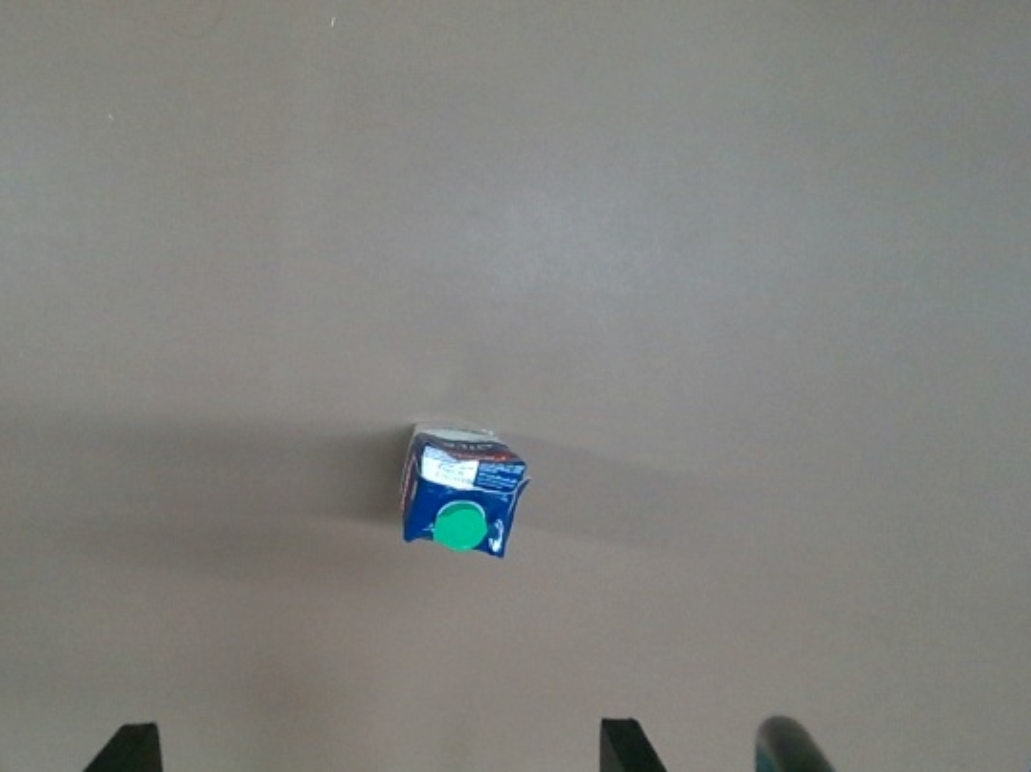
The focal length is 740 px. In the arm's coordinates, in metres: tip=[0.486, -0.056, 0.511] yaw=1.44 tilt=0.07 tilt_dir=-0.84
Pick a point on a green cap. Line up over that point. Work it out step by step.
Green cap: pixel (460, 527)
Spot straight below the gripper: (431, 474)
Offset right in the picture ≈ 0.018 m
Offset up in the picture ≈ -0.034 m
Picture right, in the arm's axes = (cos(yaw), sin(yaw)) = (cos(1.44), sin(1.44)) = (0.130, 0.991)
Picture up, in the arm's axes = (-sin(yaw), cos(yaw)) = (-0.991, 0.130)
Move = offset right × picture right + offset up × picture up = 0.018 × (0.130, 0.991) + (-0.034) × (-0.991, 0.130) = (0.036, 0.013) m
Goal = tip + move = (0.486, -0.056) + (0.036, 0.013) = (0.522, -0.043) m
Distance to move = √(0.036² + 0.013²) = 0.038 m
Already lined up (within 0.02 m)? 0.038 ≥ 0.02, so no
